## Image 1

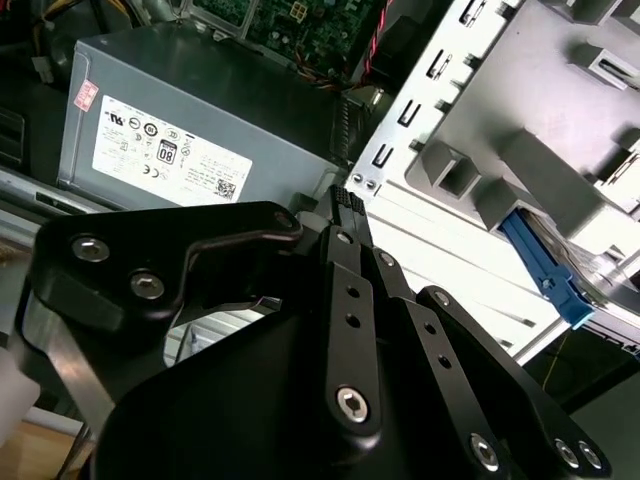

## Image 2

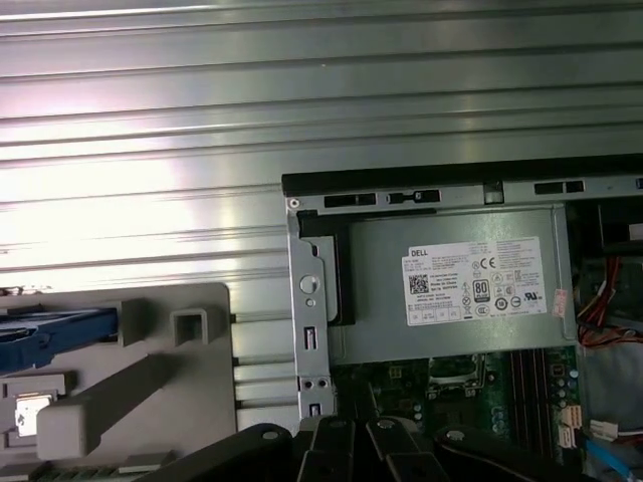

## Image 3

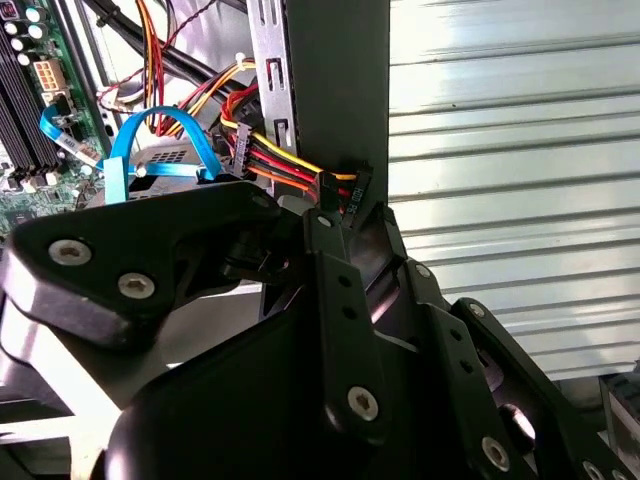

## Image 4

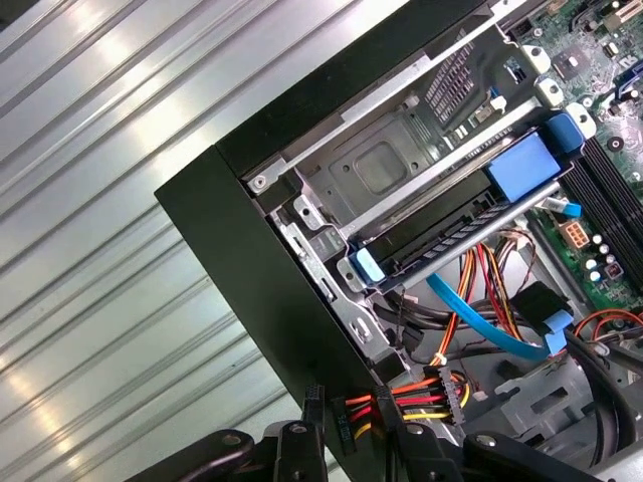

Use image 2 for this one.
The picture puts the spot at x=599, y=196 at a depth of 21cm.
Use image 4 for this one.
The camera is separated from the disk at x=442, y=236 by 19cm.
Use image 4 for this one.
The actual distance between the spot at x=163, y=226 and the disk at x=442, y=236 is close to 27cm.
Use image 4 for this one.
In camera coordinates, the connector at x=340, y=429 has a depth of 16cm.
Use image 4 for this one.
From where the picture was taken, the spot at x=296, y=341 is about 17cm away.
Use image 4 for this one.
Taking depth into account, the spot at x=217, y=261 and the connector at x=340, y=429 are 9cm apart.
